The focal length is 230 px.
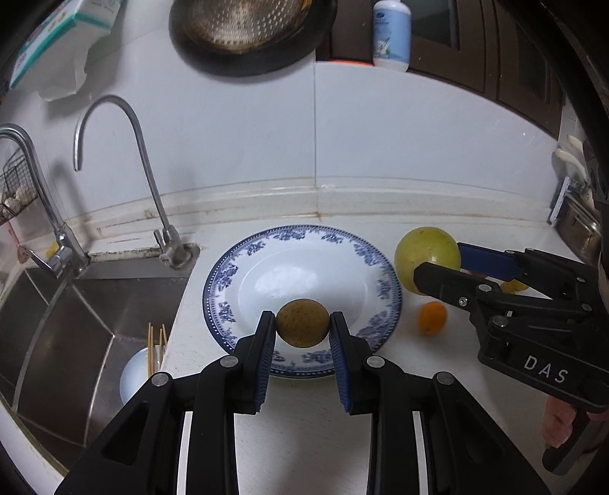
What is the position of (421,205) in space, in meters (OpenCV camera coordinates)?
(0.220, -0.097, 0.380)

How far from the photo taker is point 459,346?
19.3 cm

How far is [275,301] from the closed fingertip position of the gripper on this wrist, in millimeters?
122

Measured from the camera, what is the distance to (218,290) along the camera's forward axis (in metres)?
0.252

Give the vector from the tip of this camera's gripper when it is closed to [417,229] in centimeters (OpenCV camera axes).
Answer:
(7.9, -5.4, 1.4)

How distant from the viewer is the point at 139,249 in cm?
34.7

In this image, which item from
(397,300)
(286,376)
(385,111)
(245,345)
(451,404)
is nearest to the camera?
(451,404)

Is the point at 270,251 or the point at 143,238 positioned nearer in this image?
the point at 270,251

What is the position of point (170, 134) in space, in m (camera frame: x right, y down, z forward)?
(-0.206, -0.195, 0.289)

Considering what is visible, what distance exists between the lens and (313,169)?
13.81 inches

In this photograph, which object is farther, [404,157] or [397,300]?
[404,157]

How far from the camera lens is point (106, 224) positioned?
0.366 meters

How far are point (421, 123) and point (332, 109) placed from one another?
149 millimetres

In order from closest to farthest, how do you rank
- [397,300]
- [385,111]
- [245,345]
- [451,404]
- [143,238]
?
[451,404] < [245,345] < [397,300] < [385,111] < [143,238]

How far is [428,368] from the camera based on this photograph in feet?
0.595

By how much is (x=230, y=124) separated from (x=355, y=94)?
0.188m

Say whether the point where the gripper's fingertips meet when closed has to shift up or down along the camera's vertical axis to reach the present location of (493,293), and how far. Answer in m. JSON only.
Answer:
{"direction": "up", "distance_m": 0.020}

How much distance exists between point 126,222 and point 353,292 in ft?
1.441

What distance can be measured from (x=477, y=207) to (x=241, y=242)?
462 millimetres

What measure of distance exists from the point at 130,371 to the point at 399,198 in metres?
0.573

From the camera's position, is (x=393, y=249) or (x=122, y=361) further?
(x=122, y=361)

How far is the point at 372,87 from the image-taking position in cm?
26.2

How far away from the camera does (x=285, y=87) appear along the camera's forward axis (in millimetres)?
263

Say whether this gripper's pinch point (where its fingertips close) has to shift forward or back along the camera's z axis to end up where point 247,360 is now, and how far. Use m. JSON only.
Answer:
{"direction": "back", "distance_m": 0.054}

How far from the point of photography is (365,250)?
29.8 centimetres

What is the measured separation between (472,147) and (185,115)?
496 millimetres

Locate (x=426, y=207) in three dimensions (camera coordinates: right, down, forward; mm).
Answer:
(231, -95, 382)
